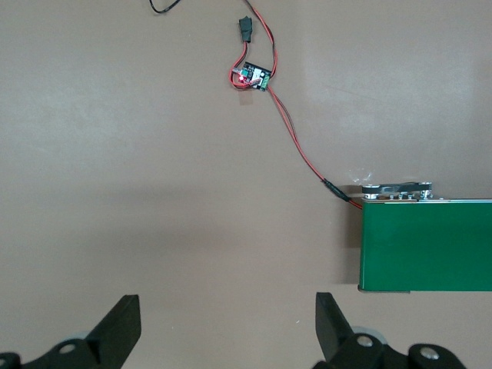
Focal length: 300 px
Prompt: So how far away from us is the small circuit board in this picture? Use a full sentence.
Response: In camera coordinates, the small circuit board has a depth of 19.9 inches.

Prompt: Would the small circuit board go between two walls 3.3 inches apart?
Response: Yes

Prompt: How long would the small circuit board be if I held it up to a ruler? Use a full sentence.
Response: Measured end to end, the small circuit board is approximately 2.0 inches.

